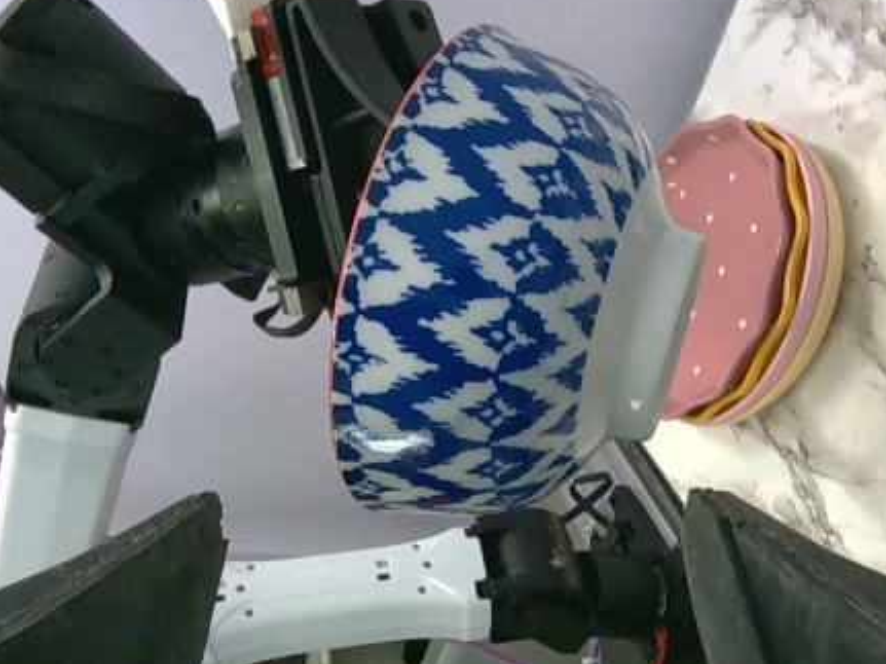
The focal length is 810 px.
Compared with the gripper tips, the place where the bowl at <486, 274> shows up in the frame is higher.
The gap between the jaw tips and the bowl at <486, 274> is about 4 centimetres.
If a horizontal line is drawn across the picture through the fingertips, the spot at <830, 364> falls above it.
